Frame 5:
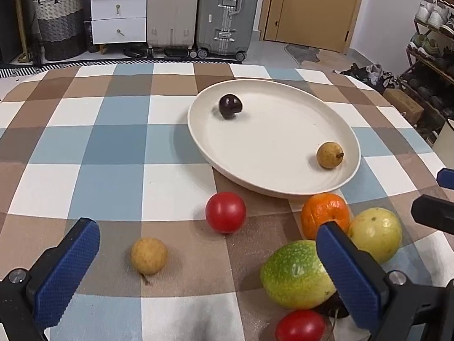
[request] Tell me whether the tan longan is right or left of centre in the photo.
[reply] Right.
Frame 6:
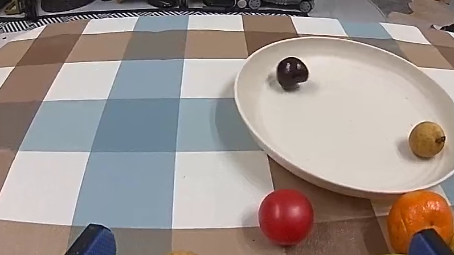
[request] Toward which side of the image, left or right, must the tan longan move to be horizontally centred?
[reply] Left.
